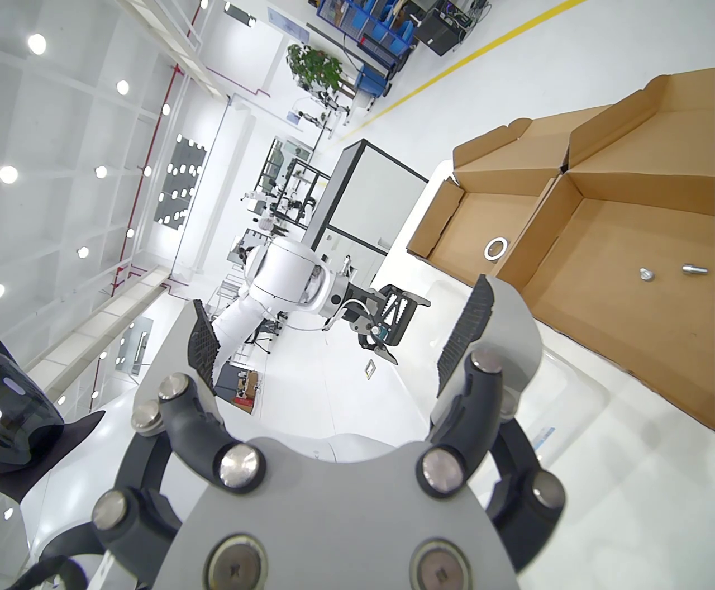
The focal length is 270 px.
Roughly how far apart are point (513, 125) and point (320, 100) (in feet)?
18.56

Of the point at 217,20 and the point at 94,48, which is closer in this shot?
the point at 94,48

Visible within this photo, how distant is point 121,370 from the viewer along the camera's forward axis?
5.42 meters

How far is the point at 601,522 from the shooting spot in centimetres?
25.1

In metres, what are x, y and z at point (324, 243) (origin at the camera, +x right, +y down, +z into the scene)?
(-0.075, -0.176, 1.117)

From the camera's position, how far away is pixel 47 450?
365mm

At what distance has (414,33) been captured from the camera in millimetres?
3225

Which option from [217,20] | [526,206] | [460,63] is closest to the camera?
[526,206]

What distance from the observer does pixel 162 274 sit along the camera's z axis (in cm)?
578.3

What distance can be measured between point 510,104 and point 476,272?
76.91 inches

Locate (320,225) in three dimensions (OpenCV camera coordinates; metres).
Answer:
(-0.092, -0.245, 1.092)

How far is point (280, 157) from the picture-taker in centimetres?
549.6

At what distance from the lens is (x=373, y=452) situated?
1.844 ft

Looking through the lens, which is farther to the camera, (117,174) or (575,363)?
(117,174)

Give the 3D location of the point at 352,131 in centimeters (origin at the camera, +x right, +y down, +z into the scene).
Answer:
(21.9, -318.6, 539.8)

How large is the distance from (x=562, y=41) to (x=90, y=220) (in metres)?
5.97

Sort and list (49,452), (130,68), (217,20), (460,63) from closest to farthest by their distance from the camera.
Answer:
1. (49,452)
2. (460,63)
3. (130,68)
4. (217,20)

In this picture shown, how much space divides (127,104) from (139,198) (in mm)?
1884

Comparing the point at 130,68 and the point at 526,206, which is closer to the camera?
the point at 526,206

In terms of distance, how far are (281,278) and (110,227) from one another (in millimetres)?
5822

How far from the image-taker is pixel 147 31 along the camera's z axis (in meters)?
3.46

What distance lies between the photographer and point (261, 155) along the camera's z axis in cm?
554.8

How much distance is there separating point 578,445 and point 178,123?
6.88m
